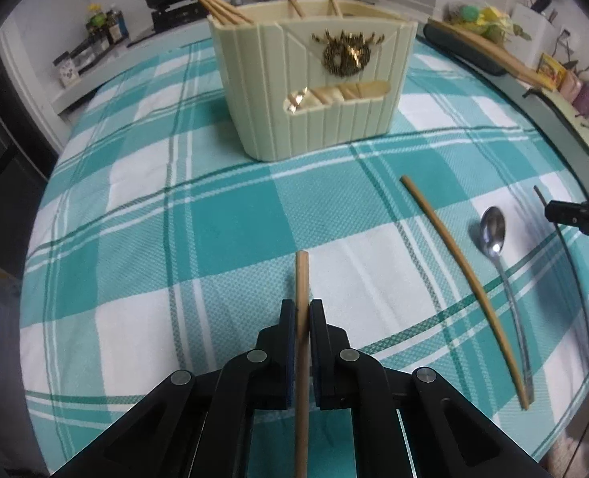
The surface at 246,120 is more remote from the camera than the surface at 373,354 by 4.2 cm.
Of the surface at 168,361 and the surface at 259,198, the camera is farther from the surface at 259,198.
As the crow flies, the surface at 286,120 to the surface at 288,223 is 8.0 cm.
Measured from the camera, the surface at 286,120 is 17.5 cm away.
